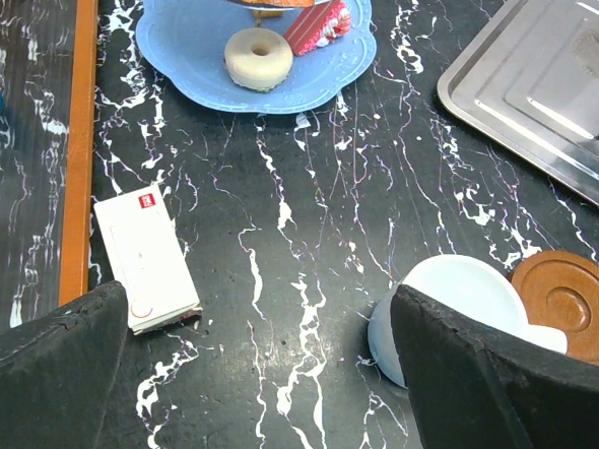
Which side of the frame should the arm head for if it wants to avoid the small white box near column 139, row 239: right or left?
right
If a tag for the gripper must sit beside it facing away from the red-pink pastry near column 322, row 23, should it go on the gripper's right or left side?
left
